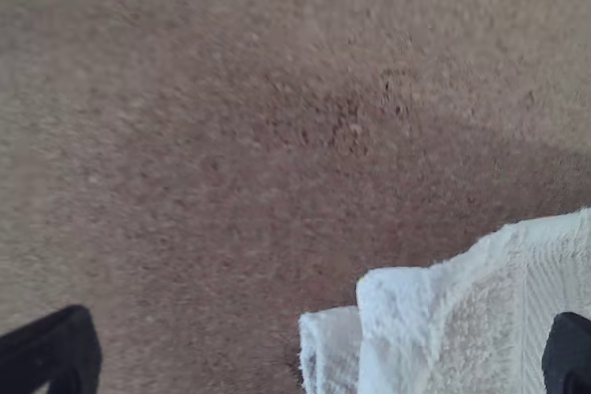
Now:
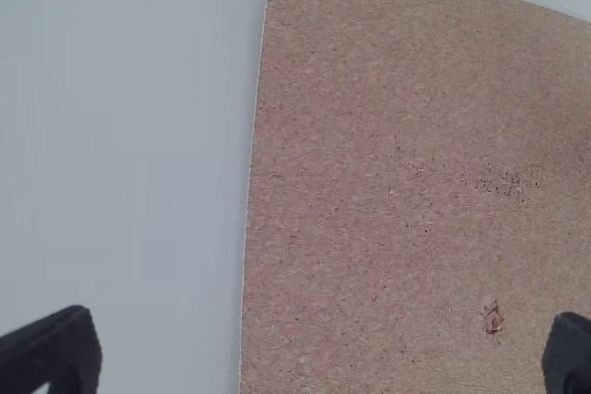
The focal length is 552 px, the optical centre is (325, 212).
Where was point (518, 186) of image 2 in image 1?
[357, 124]
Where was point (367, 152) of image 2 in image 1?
[49, 116]
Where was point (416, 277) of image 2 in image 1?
[157, 320]
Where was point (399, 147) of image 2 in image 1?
[102, 93]
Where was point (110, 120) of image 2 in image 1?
out of view
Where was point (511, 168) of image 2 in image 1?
[341, 90]
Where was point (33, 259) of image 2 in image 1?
out of view
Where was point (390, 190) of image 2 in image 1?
[91, 177]
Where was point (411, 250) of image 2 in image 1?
[140, 277]
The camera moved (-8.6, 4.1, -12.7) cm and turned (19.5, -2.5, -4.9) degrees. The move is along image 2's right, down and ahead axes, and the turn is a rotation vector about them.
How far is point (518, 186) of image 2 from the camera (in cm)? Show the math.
Same point in image 1: (357, 124)
Lens distortion: too large to triangulate
Depth by eye ≈ 27.0 cm
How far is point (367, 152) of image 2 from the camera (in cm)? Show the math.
Same point in image 1: (49, 116)
Lens distortion: too large to triangulate
Depth by eye ≈ 25.6 cm
